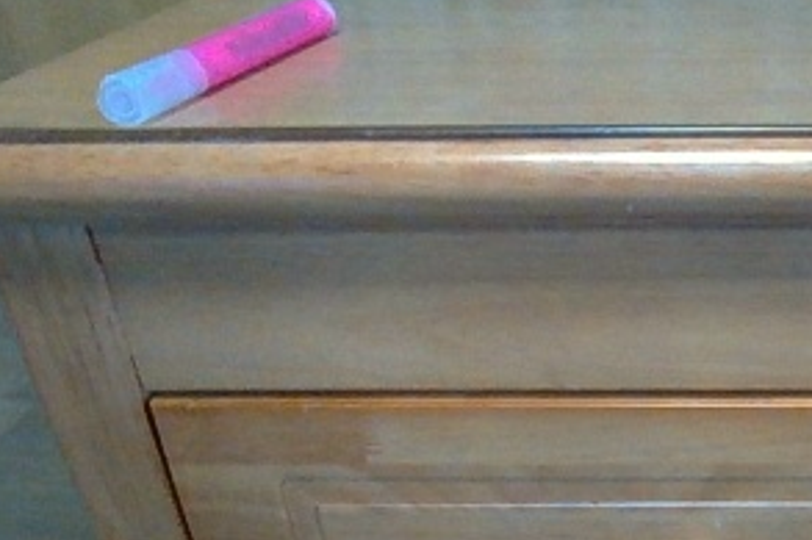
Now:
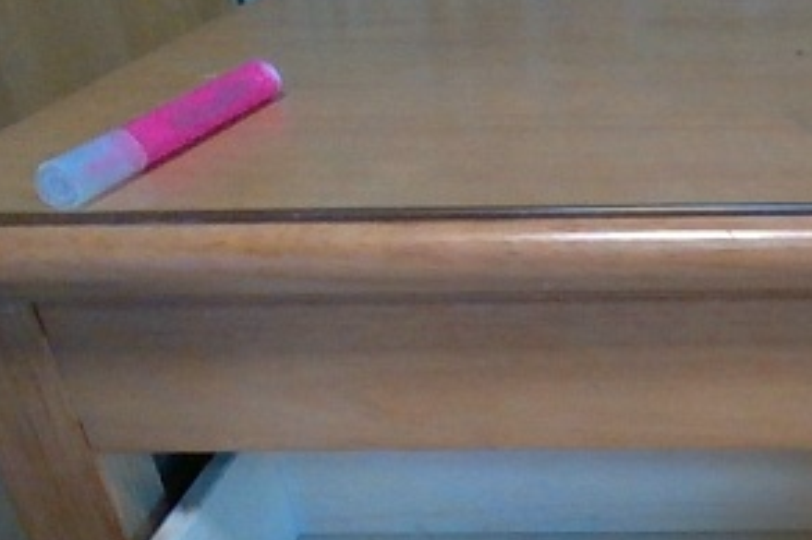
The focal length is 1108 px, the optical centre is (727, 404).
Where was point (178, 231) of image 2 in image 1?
[246, 149]
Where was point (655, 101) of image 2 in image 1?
[723, 39]
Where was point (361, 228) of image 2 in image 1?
[437, 147]
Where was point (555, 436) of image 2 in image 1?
[627, 374]
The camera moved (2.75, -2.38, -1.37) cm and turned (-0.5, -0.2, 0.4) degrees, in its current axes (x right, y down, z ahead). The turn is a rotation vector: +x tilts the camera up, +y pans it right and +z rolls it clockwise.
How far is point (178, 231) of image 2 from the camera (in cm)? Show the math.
Same point in image 1: (246, 149)
Lens distortion: small
Without the rotation = (246, 149) rotated by (0.5, 0.2, -0.4) degrees = (248, 143)
Parallax in y = 143 − 231 = -88 px
Pixels from centre = 143 − 404 = -261 px
Depth = (focal length × move down − pixels from centre × move ahead) / parallax = (1108 × (-2.38) − (-261) × (-1.37)) / (-88) = (-2637.04 − 357.57) / (-88) = -2994.61 / (-88) = 34.0 cm
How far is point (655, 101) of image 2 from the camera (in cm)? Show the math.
Same point in image 1: (723, 39)
Lens distortion: small
Without the rotation = (723, 39) rotated by (0.5, 0.2, -0.4) degrees = (724, 28)
Parallax in y = 28 − 101 = -73 px
Pixels from centre = 28 − 404 = -376 px
Depth = (focal length × move down − pixels from centre × move ahead) / parallax = (1108 × (-2.38) − (-376) × (-1.37)) / (-73) = (-2637.04 − 515.12) / (-73) = -3152.16 / (-73) = 43.2 cm
